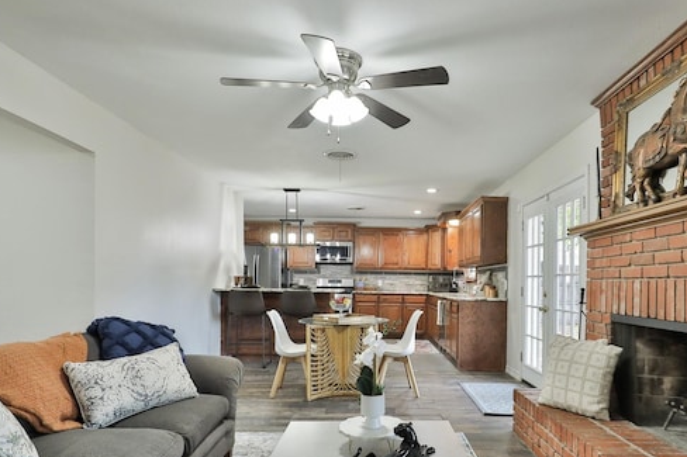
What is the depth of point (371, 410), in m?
1.88
